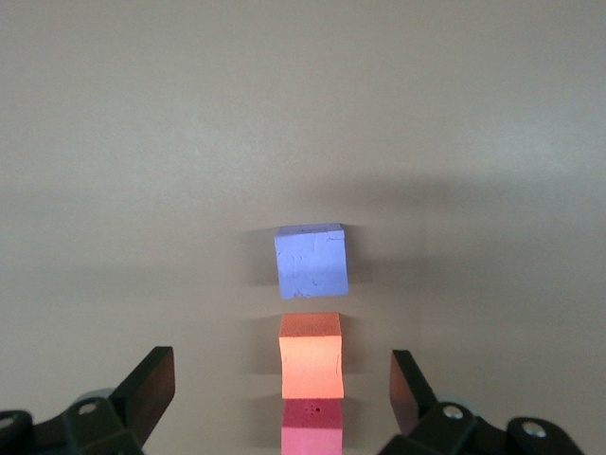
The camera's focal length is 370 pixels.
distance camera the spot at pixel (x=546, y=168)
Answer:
36.6 centimeters.
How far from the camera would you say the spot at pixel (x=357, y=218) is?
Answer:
38.0 centimeters.
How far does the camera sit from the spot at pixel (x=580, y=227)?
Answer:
37.4 centimeters.
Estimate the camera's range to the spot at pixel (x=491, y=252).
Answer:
38.1 centimeters.
